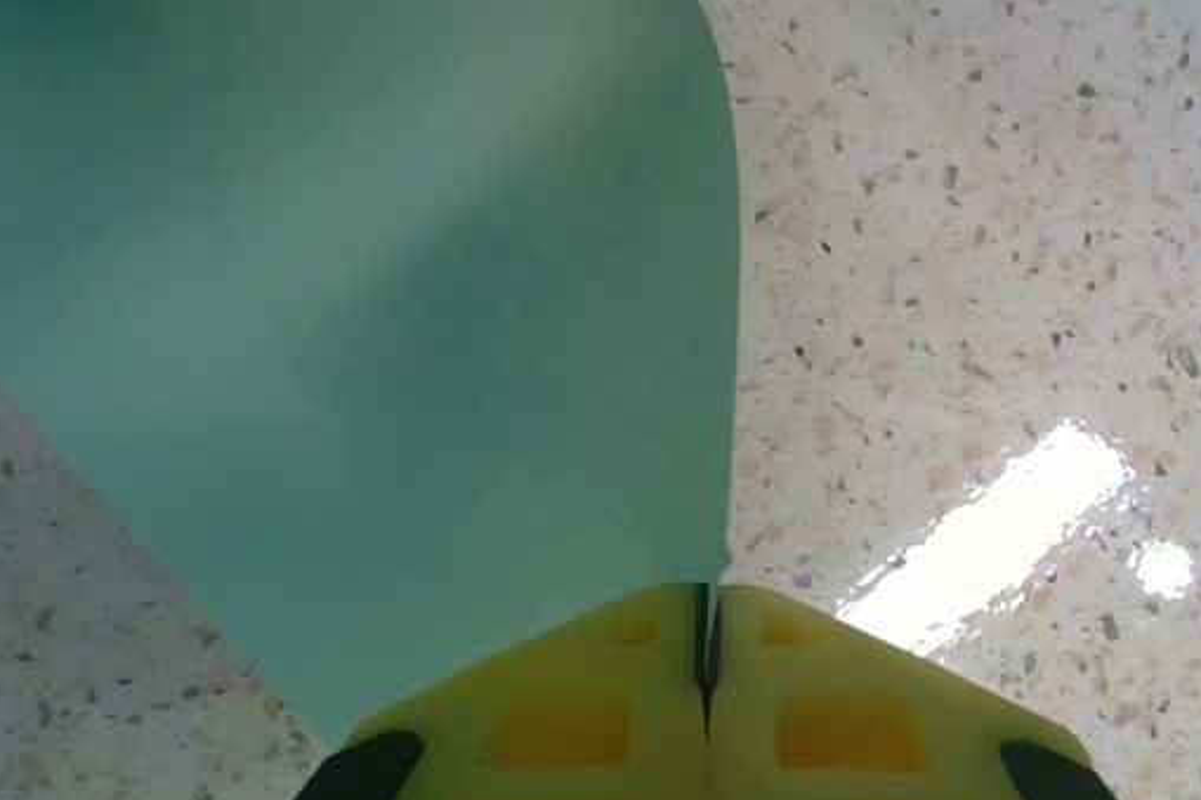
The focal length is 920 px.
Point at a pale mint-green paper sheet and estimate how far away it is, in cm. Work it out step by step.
Position in the image: (338, 152)
Opposite edges: (27, 411), (721, 69)
Span in the image = √((721 − 27)² + (411 − 69)²) = 774 px
Real span ≈ 10.1 cm
Distance = focal length × real span ÷ span in the image = 920 × 10.1 ÷ 774 = 12.0 cm
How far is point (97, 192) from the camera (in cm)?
11.7
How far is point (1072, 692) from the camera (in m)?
0.134
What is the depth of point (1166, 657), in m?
0.136
